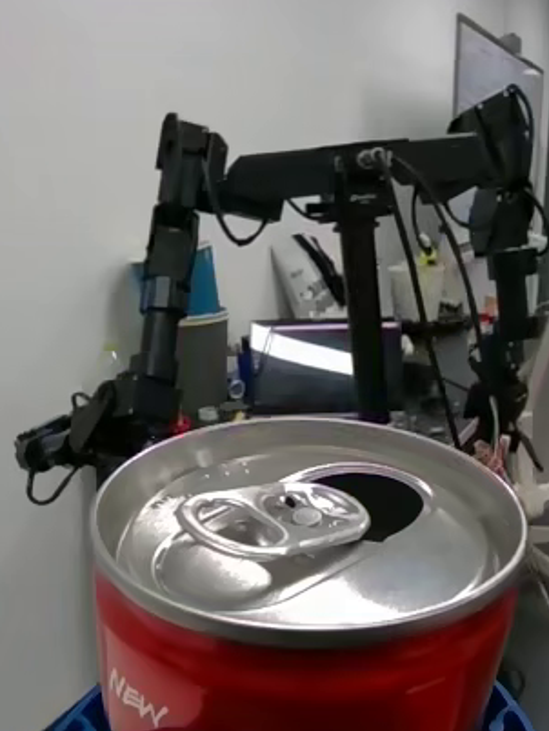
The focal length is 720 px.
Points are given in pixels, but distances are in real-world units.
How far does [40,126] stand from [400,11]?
2150 millimetres

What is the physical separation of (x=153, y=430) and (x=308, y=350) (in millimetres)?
1101

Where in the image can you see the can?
[302, 693]

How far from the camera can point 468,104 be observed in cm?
312.7

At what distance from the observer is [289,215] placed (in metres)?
2.447

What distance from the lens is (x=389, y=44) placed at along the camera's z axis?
309.8 centimetres

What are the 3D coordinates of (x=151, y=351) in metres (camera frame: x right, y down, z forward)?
(-0.099, -0.010, 0.589)

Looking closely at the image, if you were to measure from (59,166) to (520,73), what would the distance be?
3030 millimetres

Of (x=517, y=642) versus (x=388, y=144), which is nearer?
(x=388, y=144)

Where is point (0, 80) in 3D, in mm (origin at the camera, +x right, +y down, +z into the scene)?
(-535, -553, 1468)

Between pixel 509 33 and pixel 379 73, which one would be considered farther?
pixel 509 33

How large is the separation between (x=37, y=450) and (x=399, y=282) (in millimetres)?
2089

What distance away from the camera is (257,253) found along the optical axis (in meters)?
2.316

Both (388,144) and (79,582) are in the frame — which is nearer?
(388,144)

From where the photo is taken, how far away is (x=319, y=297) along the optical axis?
241.2cm

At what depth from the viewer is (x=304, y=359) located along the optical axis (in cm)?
168.8

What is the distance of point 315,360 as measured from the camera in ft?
5.527

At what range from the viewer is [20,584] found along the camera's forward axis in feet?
5.080
